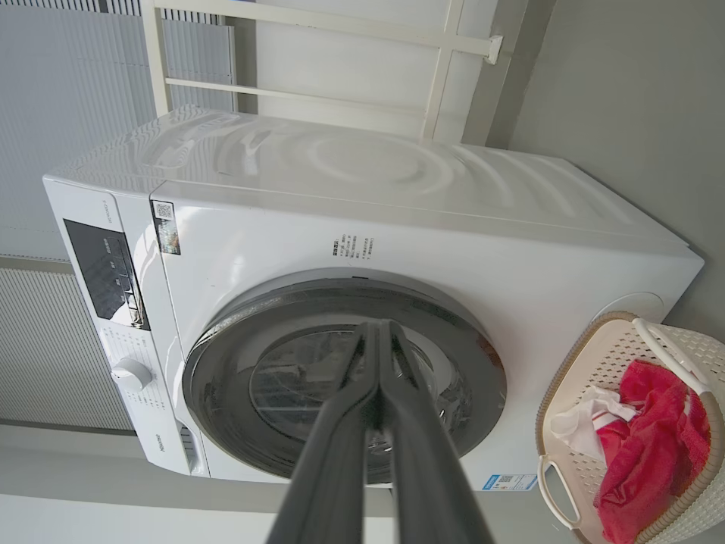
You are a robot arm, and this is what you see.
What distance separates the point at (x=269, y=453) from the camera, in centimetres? 64.8 cm
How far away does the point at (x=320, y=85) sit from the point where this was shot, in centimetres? 131.6 cm
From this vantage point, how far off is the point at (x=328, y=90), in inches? 52.1 in
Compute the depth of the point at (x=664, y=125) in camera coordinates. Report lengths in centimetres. 59.4 cm
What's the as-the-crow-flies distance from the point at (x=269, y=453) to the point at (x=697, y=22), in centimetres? 97.8 cm
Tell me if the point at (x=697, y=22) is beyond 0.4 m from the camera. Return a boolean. true
